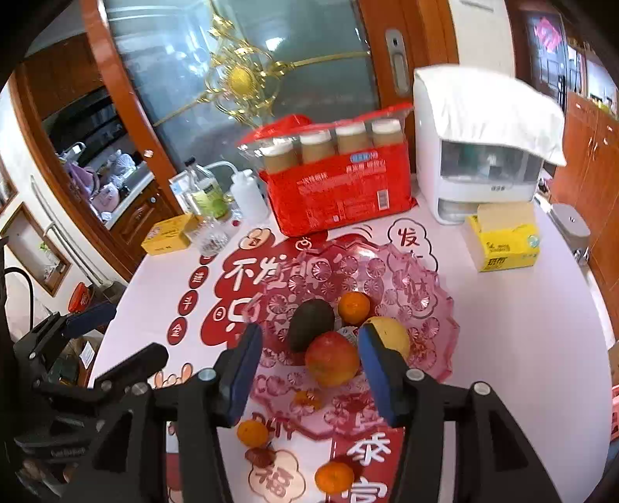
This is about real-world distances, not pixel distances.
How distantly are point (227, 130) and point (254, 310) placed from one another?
18.58 inches

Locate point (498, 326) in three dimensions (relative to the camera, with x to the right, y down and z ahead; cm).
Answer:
(28.1, 10.6, 25.7)

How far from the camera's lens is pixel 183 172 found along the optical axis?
1.997ft

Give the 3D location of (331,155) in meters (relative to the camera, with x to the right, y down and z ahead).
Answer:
(0.038, -0.166, 0.388)

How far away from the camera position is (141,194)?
4.165ft

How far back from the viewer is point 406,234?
1.399 ft

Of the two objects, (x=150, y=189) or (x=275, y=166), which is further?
(x=150, y=189)

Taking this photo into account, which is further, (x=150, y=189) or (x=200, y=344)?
(x=150, y=189)

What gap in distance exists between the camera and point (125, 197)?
3.819 ft

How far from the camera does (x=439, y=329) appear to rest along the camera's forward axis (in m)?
0.24

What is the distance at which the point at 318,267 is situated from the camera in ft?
1.18

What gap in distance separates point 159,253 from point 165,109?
0.41m

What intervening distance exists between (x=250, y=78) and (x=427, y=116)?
385 mm

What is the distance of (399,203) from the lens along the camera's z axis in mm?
446

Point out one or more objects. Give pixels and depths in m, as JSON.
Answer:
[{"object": "avocado", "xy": [311, 324], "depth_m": 0.292}, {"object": "dark red fruit", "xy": [260, 456], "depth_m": 0.206}, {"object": "yellow fruit", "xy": [391, 333], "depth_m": 0.240}, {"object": "apple", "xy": [332, 359], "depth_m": 0.248}, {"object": "mandarin", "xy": [354, 308], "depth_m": 0.311}]

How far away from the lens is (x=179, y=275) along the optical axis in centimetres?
51.3

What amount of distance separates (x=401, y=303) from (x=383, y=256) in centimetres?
7.3

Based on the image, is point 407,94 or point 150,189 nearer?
point 407,94
